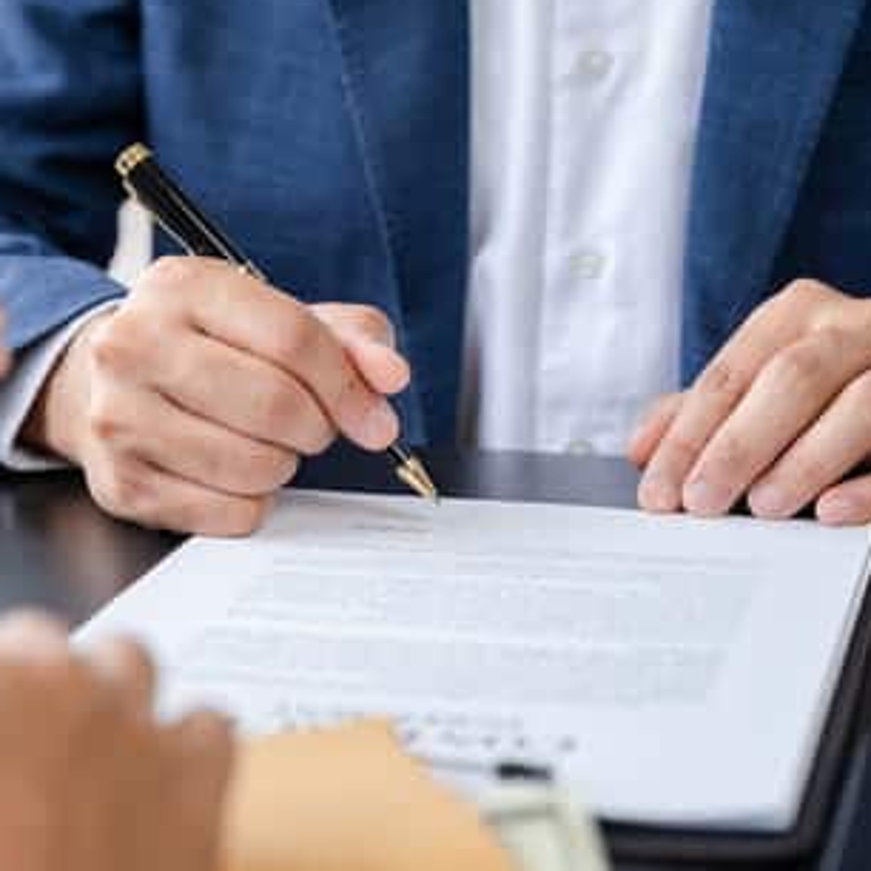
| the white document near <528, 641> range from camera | 1.06 metres |
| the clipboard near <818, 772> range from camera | 0.97 metres |
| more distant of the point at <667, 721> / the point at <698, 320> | the point at <698, 320> |
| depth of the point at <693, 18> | 1.48 metres |
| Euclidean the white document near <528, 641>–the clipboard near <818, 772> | 0.11 metres |
